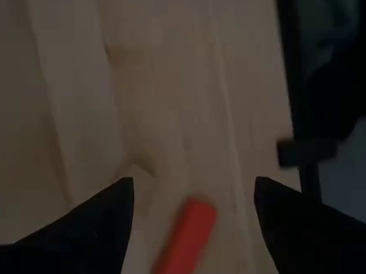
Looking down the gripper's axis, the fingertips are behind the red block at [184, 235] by 4 in.
